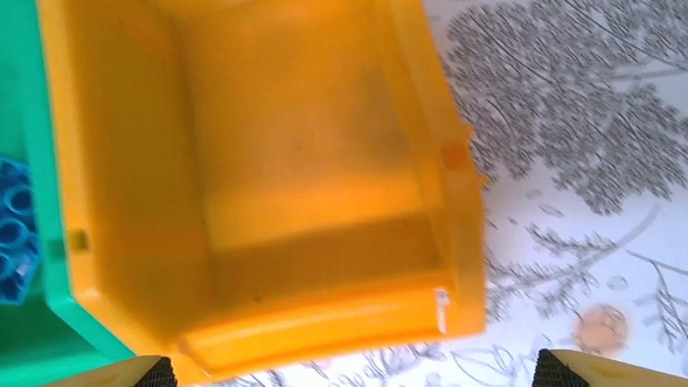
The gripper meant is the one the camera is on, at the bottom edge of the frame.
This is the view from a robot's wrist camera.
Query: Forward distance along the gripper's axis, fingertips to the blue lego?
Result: 108 mm
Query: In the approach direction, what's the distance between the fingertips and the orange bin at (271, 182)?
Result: 123 mm
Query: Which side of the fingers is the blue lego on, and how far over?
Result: Left: 153 mm
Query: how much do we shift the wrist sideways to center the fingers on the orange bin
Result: Left: 36 mm
